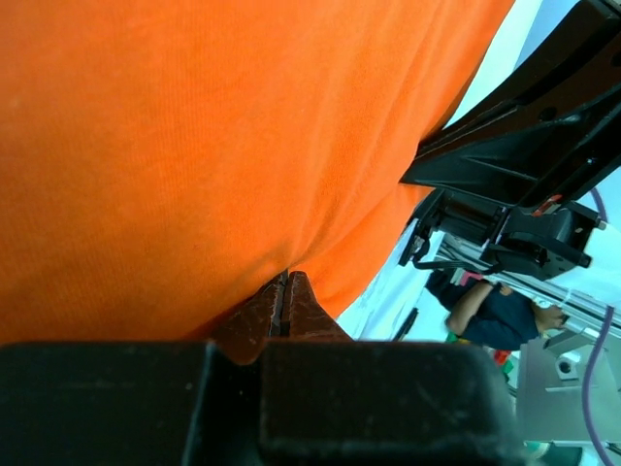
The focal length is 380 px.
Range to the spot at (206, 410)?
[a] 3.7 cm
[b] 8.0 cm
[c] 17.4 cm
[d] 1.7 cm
a

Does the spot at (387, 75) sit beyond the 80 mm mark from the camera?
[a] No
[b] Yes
b

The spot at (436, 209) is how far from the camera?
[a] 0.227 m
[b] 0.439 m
b

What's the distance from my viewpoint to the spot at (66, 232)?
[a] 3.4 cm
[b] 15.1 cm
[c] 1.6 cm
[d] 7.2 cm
d

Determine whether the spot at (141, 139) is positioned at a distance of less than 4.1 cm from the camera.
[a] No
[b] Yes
a

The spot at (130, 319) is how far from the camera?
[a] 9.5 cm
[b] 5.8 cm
a

